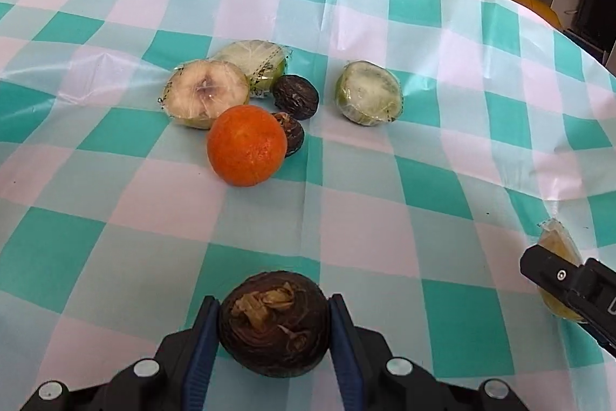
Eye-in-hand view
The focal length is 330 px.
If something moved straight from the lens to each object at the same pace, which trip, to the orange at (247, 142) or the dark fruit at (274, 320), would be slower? the orange
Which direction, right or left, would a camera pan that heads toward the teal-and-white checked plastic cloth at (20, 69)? left
